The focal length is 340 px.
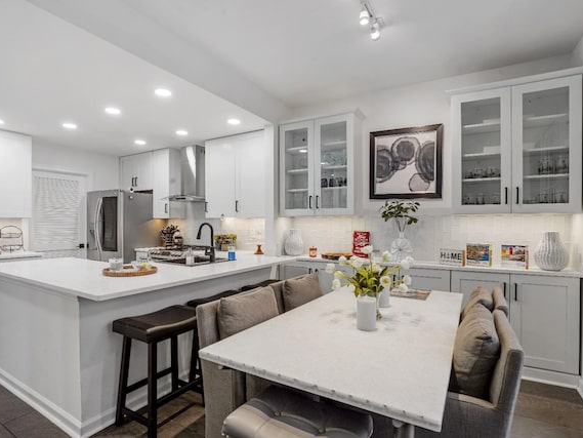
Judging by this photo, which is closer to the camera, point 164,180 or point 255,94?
point 255,94

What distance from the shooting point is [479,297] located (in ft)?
6.82

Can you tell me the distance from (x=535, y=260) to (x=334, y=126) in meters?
2.46

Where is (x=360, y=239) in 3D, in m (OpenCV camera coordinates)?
(0.82, 0.24, 4.03)

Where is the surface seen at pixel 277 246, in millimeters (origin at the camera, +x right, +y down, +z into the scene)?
(-187, 354, 4322)

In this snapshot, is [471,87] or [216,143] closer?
[471,87]

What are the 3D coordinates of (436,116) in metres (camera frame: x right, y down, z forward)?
(1.60, -1.13, 3.73)

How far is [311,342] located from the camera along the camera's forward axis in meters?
1.62

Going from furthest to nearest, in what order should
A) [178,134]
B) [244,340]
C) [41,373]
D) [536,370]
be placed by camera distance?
[178,134]
[536,370]
[41,373]
[244,340]

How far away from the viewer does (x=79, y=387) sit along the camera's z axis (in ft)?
6.77

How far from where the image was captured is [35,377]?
7.87 feet

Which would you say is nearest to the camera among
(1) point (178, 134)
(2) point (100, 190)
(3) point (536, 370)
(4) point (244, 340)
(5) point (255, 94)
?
(4) point (244, 340)

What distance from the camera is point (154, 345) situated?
2025 millimetres

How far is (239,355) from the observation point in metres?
1.47

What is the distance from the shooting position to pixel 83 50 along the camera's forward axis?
7.82 ft

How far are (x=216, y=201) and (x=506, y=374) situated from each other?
406 centimetres

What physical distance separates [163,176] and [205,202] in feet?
3.36

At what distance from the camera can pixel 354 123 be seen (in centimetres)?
393

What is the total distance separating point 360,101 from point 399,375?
11.7 ft

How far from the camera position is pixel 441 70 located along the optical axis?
3.51 m

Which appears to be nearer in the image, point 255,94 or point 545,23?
point 545,23

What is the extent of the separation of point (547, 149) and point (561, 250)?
91 centimetres

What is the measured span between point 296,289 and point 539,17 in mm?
2797
